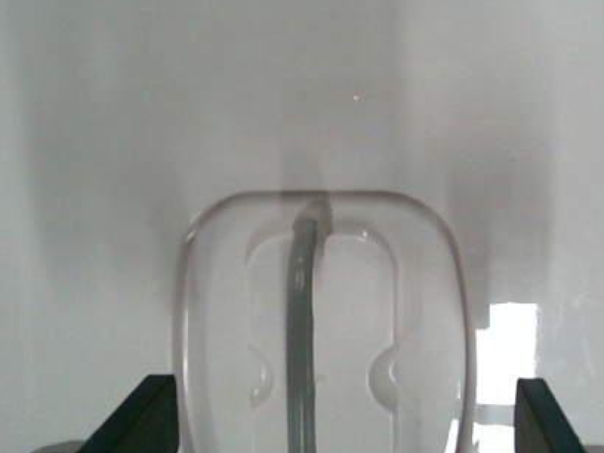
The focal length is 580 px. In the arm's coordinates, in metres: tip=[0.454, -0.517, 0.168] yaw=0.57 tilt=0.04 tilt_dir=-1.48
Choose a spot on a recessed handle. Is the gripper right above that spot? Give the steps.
Recessed handle: pixel (308, 378)
Going straight down, the gripper lands at: (351, 372)
Offset right in the image ≈ -0.015 m
Offset up in the image ≈ -0.002 m
Image right, in the arm's axes = (cos(yaw), sin(yaw)) = (cos(0.57), sin(0.57)) = (0.842, 0.540)
Image up, in the arm's axes = (-sin(yaw), cos(yaw)) = (-0.540, 0.842)
Move = offset right × image right + offset up × image up = -0.015 × (0.842, 0.540) + (-0.002) × (-0.540, 0.842) = (-0.012, -0.010) m
Target = tip + move = (0.454, -0.517) + (-0.012, -0.010) = (0.442, -0.527) m
Length of the move = √((-0.012)² + (-0.010)²) = 0.016 m
Lined up (within 0.02 m)? 0.016 < 0.02, so yes
